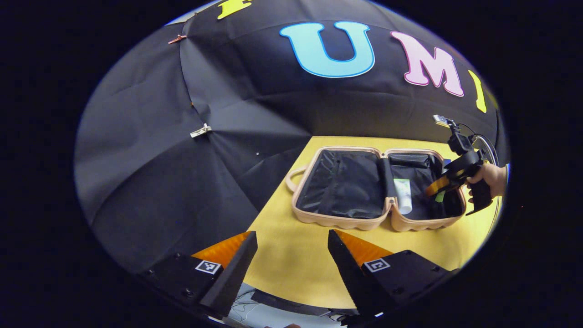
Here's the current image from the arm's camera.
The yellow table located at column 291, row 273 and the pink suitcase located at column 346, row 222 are 17.7 cm apart.
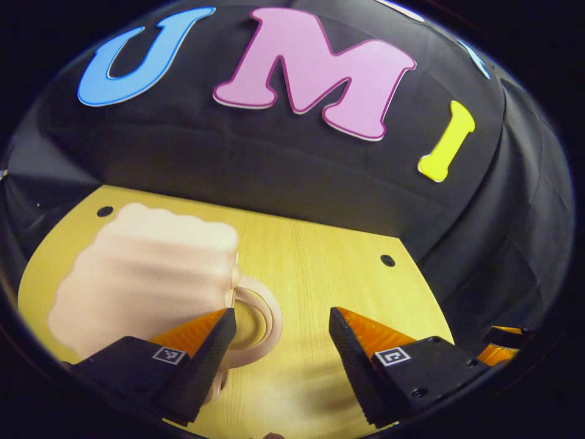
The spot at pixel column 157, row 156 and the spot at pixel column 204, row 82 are 23.7 cm apart.
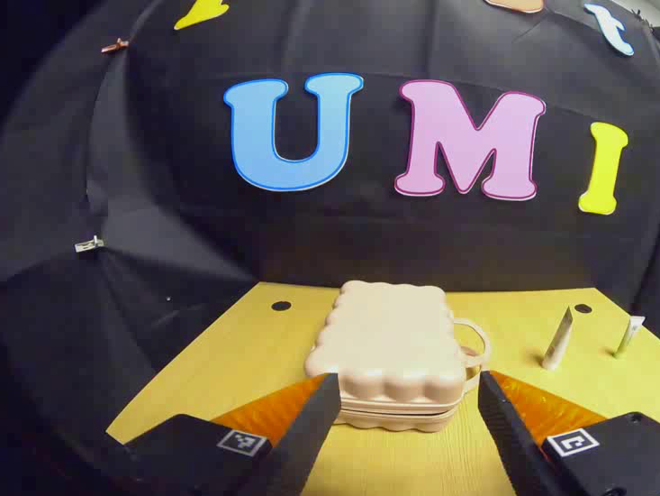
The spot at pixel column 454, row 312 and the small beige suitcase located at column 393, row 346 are 37.5 cm apart.
